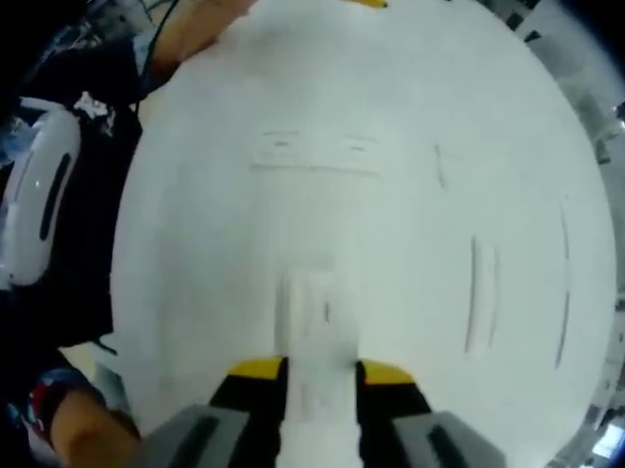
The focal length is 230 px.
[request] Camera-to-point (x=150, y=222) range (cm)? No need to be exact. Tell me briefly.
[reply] Roughly 16cm.
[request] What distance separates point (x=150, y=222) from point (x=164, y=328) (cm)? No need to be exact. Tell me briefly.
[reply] About 9cm, straight-line.
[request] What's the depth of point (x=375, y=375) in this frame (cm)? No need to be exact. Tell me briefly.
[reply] Depth: 8cm.
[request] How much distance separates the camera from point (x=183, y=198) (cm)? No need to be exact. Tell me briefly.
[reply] 16cm from the camera.
